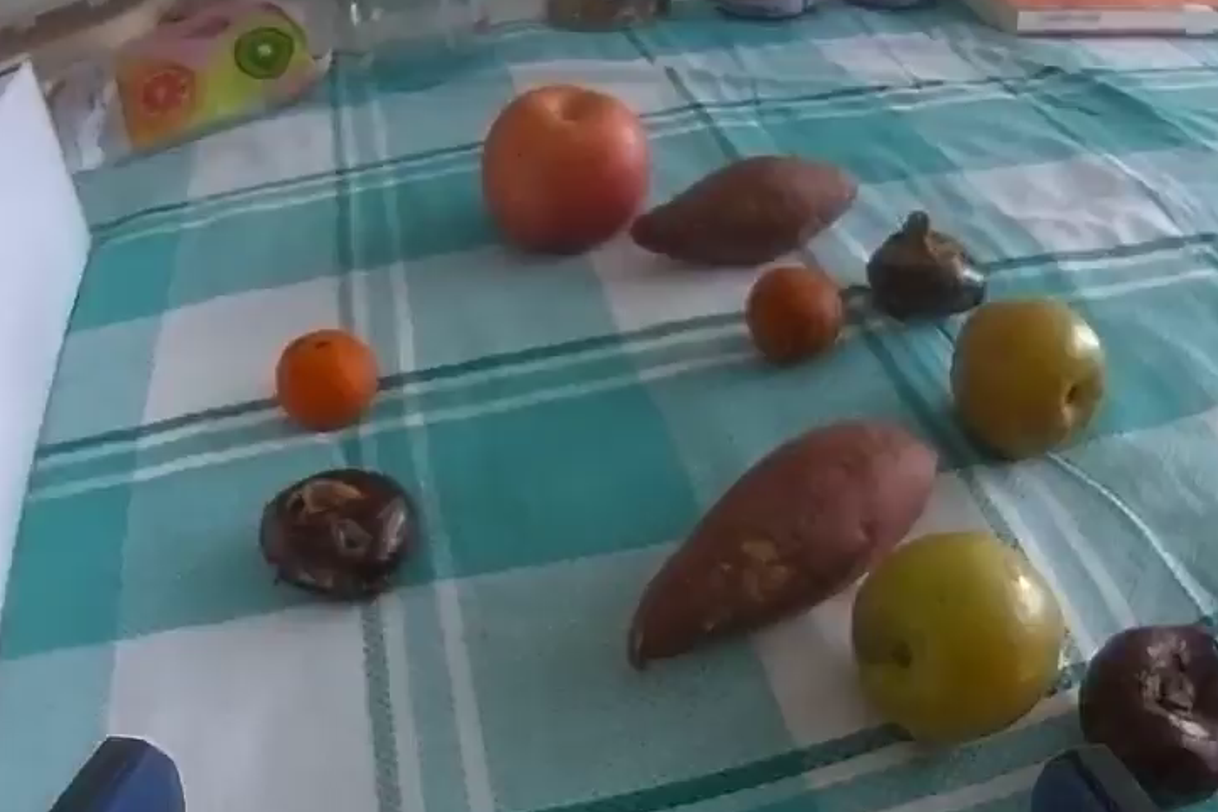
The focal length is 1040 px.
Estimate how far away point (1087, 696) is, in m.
0.222
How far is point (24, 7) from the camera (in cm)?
238.4
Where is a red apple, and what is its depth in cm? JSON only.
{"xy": [560, 156], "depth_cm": 38.4}
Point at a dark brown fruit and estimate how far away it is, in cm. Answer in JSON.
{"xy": [1161, 696], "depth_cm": 21.3}
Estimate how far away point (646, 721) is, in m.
0.254
